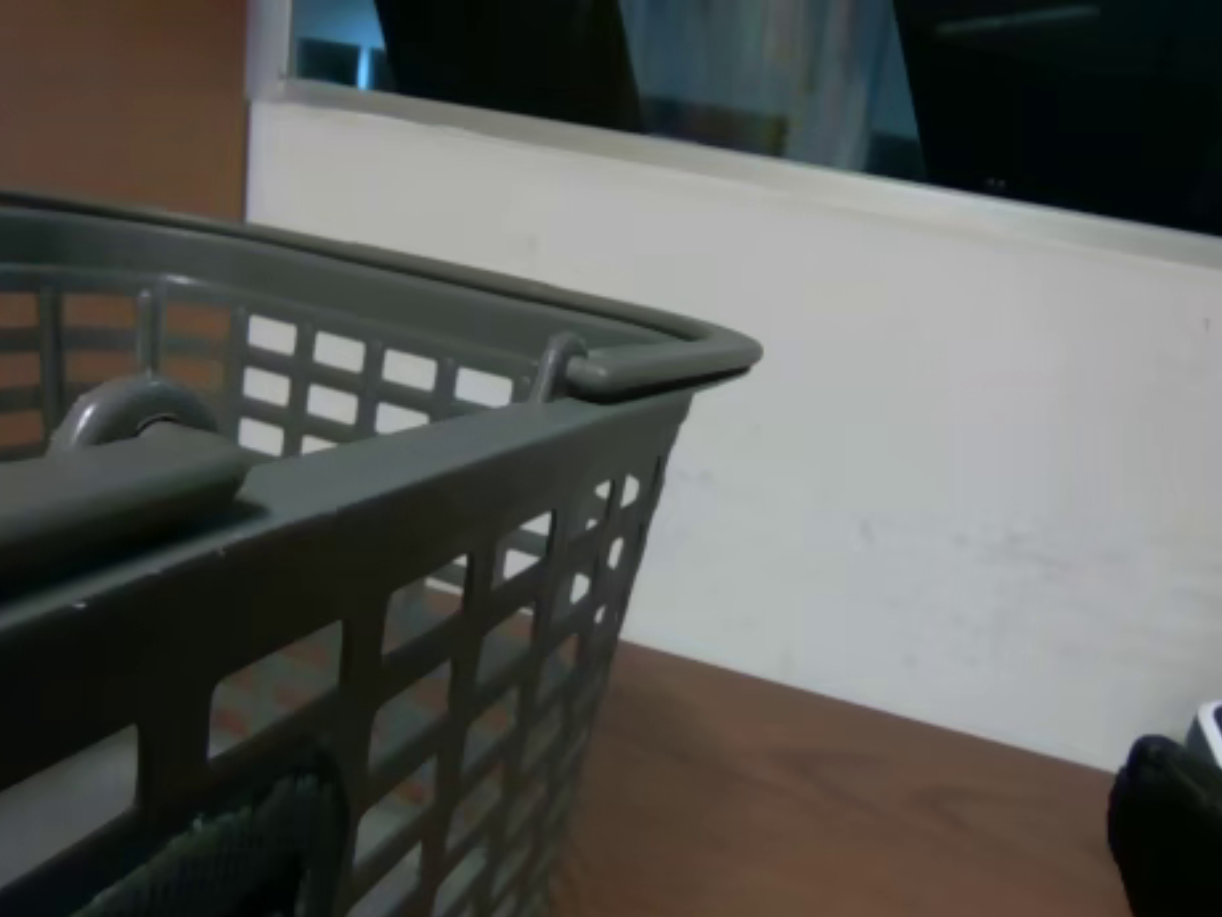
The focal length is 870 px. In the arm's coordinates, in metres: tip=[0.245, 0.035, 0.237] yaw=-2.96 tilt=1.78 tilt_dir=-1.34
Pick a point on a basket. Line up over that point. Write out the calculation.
Basket: pixel (250, 594)
Going straight down, the gripper lands: below the image
Gap right in the image ~ -0.051 m
Gap up in the image ~ -0.004 m
Image right, in the arm's axes = (cos(yaw), sin(yaw)) = (cos(-2.96), sin(-2.96)) = (-0.984, -0.181)
Image up, in the arm's axes = (-sin(yaw), cos(yaw)) = (0.181, -0.984)
Move = gap right * image right + gap up * image up = -0.051 * (-0.984, -0.181) + (-0.004) * (0.181, -0.984) = (0.049, 0.013) m
New position = tip + move = (0.245, 0.035) + (0.049, 0.013) = (0.294, 0.048) m
Length of the move = sqrt(0.049**2 + 0.013**2) = 0.051 m
Already lined up (within 0.02 m)? 0.051 >= 0.02, so no
